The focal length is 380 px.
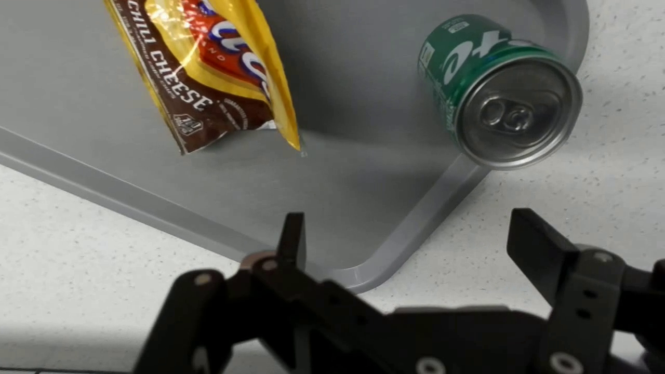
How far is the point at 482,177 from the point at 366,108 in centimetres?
10.4

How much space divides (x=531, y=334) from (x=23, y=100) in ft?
1.12

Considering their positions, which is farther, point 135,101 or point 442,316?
point 135,101

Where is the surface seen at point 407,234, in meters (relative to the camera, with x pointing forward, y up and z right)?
(0.326, -0.045, 0.062)

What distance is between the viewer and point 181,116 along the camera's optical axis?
0.798ft

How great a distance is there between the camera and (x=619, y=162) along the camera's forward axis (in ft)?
0.99

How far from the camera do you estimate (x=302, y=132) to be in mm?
286

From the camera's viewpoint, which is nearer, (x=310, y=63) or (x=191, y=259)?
(x=310, y=63)

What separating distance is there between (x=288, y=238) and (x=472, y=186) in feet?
0.67

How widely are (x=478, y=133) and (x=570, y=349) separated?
11.7 cm

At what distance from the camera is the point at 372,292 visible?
0.38 metres

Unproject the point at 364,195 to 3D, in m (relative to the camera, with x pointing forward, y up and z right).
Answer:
(0.316, -0.010, 0.024)

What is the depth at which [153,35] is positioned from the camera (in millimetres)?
217

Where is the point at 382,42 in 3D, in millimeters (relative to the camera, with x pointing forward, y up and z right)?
(252, 93, 31)

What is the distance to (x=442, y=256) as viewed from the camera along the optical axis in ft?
1.17

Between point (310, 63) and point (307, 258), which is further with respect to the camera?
point (307, 258)

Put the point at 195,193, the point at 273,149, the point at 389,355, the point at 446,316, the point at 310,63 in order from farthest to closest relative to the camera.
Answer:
the point at 195,193
the point at 273,149
the point at 310,63
the point at 446,316
the point at 389,355

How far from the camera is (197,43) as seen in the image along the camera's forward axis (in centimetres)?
21.5

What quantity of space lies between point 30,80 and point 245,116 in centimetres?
15.8

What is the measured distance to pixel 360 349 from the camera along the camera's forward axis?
75mm

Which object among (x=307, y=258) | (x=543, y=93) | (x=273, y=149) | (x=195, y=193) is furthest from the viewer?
(x=307, y=258)

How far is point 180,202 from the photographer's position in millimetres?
320

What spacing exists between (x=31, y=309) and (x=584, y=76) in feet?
1.80
